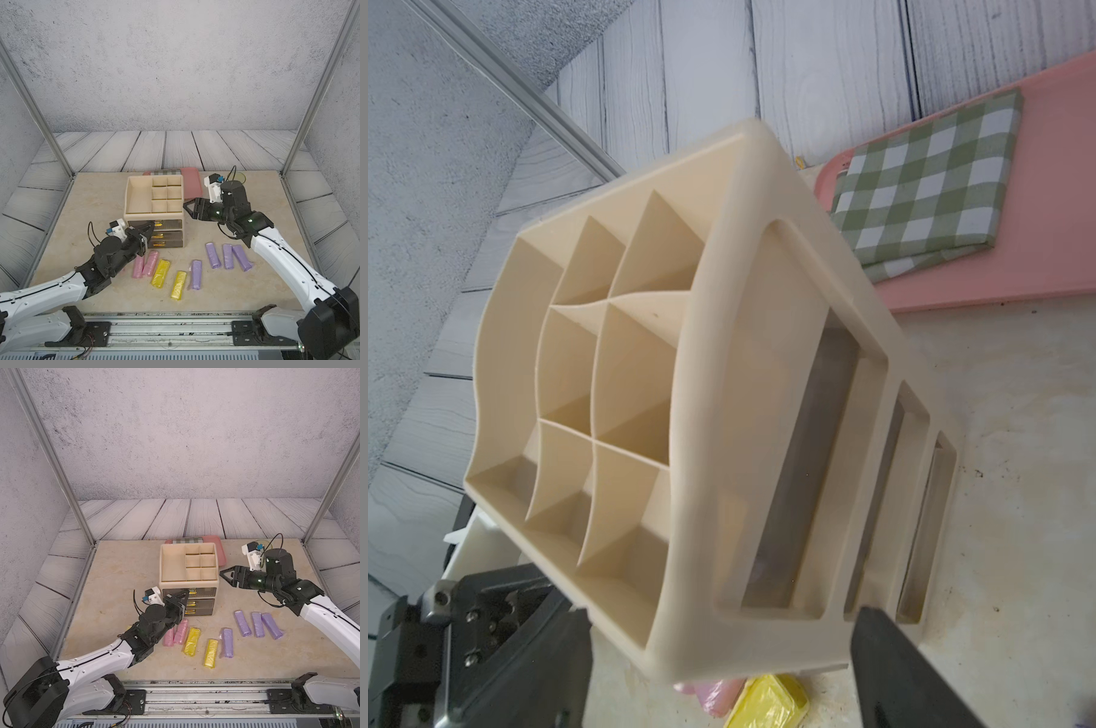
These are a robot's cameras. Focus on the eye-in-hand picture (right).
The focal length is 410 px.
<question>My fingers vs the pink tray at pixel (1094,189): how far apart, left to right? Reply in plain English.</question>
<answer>The horizontal offset in the image from the tool tip to the pink tray at pixel (1094,189) is 28.0 cm to the right.</answer>
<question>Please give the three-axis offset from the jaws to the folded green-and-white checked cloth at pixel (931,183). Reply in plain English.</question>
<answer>Seen from the gripper's frame, the fingertips reach the folded green-and-white checked cloth at pixel (931,183) by moving 19.5 cm to the right, 7.4 cm up and 36.9 cm forward.</answer>
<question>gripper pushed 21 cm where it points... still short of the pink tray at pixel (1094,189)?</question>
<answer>yes</answer>
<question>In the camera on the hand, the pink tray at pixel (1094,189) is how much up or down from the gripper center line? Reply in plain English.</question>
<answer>To bring the jaws onto the pink tray at pixel (1094,189) vertically in the wrist view, the gripper should travel 7.3 cm up.</answer>
